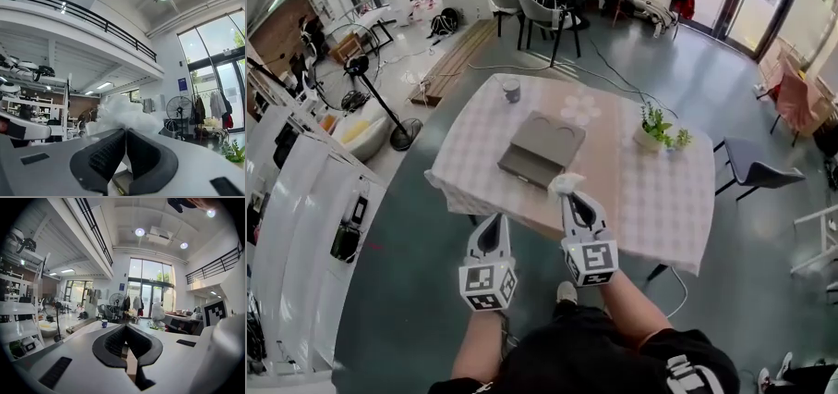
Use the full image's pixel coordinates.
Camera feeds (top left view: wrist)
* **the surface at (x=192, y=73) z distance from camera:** 2.68m
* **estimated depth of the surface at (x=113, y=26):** 2.21m
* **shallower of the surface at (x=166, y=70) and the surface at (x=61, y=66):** the surface at (x=61, y=66)
